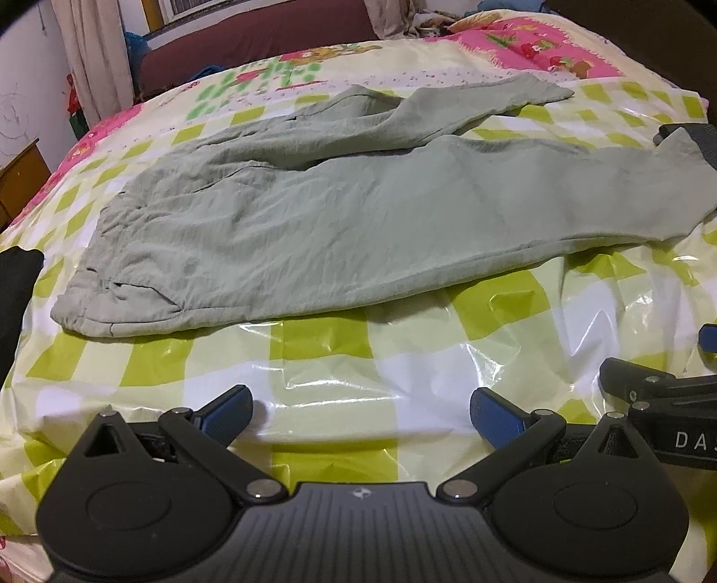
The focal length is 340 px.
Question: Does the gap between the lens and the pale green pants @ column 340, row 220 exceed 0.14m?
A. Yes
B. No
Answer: A. Yes

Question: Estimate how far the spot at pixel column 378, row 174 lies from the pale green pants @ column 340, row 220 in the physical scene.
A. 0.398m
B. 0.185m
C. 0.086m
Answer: C. 0.086m

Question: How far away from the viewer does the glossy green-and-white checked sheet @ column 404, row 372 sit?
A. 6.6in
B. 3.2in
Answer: A. 6.6in

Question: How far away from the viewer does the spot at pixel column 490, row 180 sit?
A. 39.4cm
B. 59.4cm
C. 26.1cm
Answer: C. 26.1cm

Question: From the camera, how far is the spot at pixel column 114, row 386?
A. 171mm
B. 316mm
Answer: A. 171mm

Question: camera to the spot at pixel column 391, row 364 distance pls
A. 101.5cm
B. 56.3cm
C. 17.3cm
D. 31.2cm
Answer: C. 17.3cm

